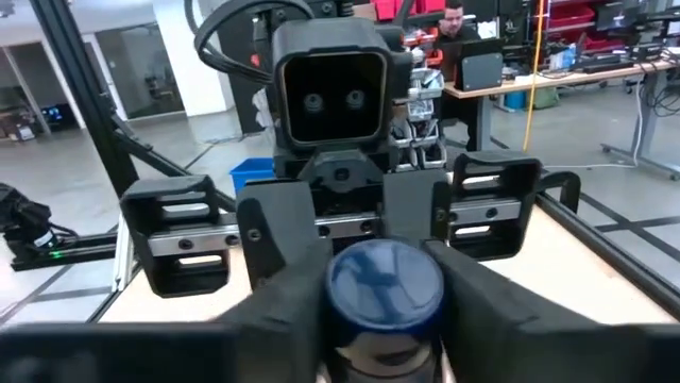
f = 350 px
Q1. Given the point at column 374, row 210 and the point at column 143, row 292, return the one farther from the camera.
A1. point at column 143, row 292

Q2. the depth at the point at column 435, row 339 in millimetres?
A2. 83

Q3. How far away does the point at column 630, row 39 sit from the point where this was shot in millimetres?
A3. 2686

Q4. So how far away from us is the point at column 49, row 113 in this picture in millimetres?
A4. 4765

Q5. Along the viewing direction, how far away is the point at column 458, row 329 in millimetres?
A5. 78

Q6. How far from the camera would you say the point at column 88, row 193 is in millimetres?
A6. 3297

Q7. Estimate, in the real 3D scene, the distance from the point at column 630, row 39 to the point at column 143, row 292. (in millimetres)
A7. 3636

Q8. Estimate the real-world distance between the point at column 88, row 193 and the point at column 435, row 339. (in millimetres)
A8. 4063

